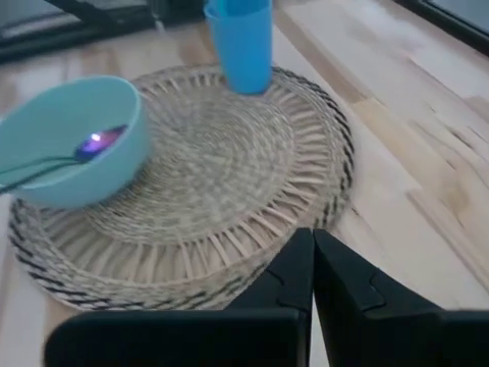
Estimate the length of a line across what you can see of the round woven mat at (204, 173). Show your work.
Actual span ≈ 37.0 cm
Endpoints: (49, 293), (319, 86)
Span in the image = √((319 − 49)² + (293 − 86)²) = 340 px
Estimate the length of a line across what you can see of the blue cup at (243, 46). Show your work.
Actual span ≈ 6.8 cm
Endpoints: (215, 46), (271, 46)
Span in the image = 271 − 215 = 56 px
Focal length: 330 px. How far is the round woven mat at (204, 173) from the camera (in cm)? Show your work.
Depth = focal length × actual span ÷ span in the image = 330 × 37.0 ÷ 340 = 35.9 cm
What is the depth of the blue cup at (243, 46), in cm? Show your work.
Depth = focal length × actual span ÷ span in the image = 330 × 6.8 ÷ 56 = 40.1 cm
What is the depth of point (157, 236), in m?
0.31
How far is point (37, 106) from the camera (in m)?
0.34
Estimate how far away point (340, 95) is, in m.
0.44
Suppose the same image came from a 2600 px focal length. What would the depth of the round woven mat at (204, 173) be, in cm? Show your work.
Depth = focal length × actual span ÷ span in the image = 2600 × 37.0 ÷ 340 = 282.9 cm
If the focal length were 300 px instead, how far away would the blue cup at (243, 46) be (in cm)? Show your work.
Depth = focal length × actual span ÷ span in the image = 300 × 6.8 ÷ 56 = 36.4 cm
